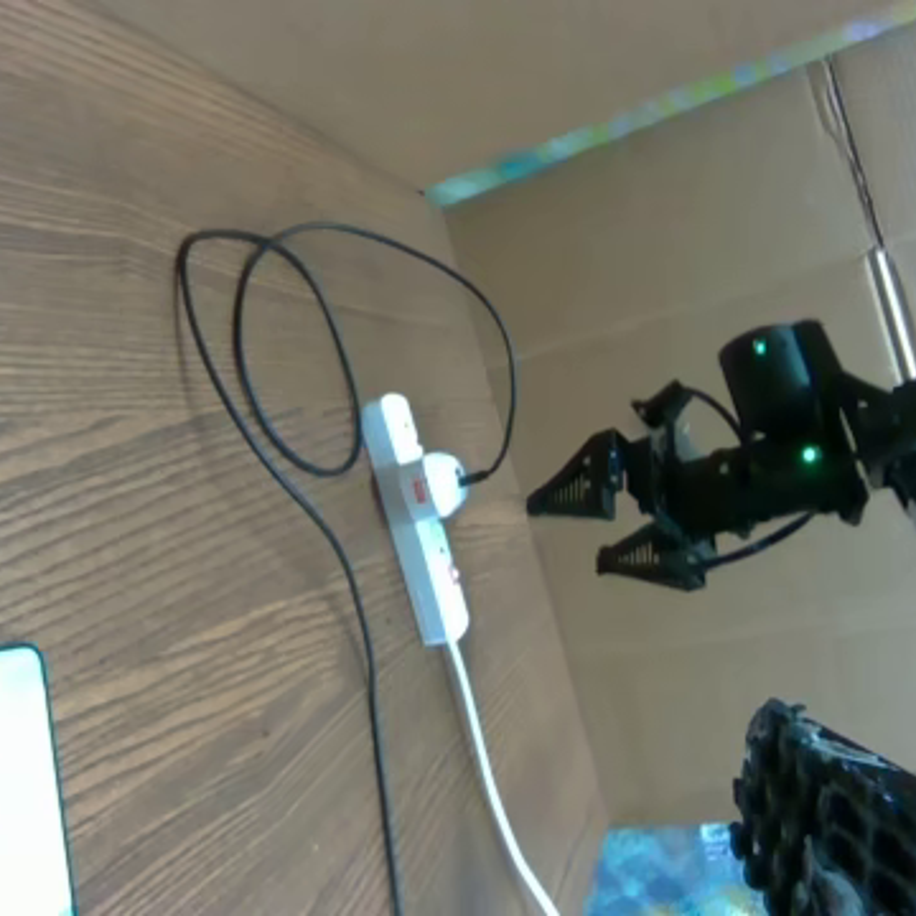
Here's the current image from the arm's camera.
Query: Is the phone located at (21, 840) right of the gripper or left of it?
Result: left
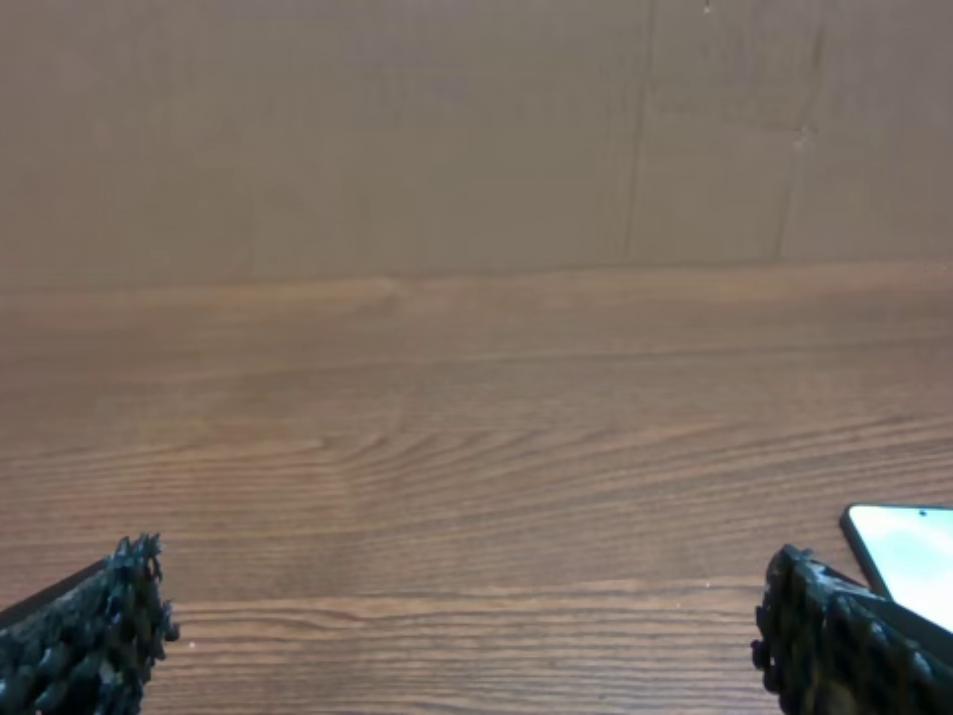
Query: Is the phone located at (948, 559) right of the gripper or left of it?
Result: right
